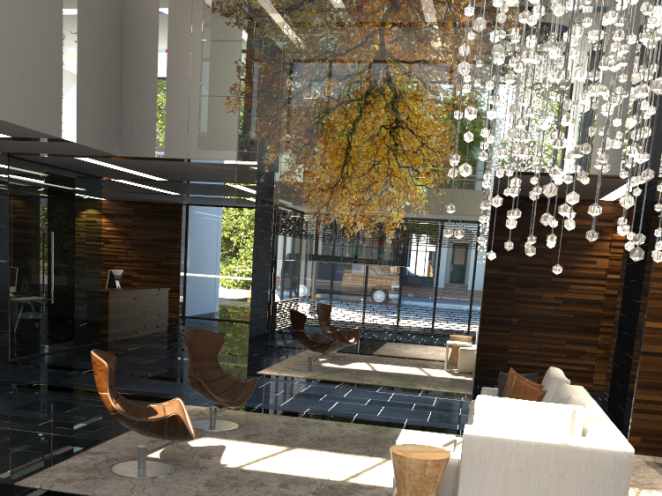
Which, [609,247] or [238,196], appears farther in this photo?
[609,247]

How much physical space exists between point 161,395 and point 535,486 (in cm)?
527

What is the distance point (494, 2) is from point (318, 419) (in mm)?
5625

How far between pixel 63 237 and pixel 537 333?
7.44m

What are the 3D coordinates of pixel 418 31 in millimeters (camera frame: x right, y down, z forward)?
(874, -2135, 8279)

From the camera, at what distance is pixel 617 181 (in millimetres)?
9222

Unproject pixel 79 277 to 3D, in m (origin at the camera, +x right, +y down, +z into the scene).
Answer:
(-4.08, 0.47, 12.39)

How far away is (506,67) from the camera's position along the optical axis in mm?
9007

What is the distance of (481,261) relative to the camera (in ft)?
29.5

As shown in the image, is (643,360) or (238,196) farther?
(238,196)

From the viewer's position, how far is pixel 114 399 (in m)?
5.45

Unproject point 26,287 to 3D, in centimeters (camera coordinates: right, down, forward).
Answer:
(-438, 57, 1094)

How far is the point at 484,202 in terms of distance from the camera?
3.23 metres

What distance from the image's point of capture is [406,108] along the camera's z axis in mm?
8278

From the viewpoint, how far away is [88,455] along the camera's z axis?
5.91 metres

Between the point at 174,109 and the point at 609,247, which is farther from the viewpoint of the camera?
the point at 609,247

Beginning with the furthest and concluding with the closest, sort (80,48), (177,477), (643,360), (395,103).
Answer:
(80,48) → (395,103) → (643,360) → (177,477)

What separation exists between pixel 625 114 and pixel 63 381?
23.6 feet

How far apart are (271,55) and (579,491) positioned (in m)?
5.74

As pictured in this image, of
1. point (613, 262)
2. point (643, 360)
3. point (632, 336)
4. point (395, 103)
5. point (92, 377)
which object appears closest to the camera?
point (643, 360)

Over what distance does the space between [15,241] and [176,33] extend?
364cm

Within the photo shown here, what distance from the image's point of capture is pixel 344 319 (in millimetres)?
9278

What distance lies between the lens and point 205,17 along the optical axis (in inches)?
344
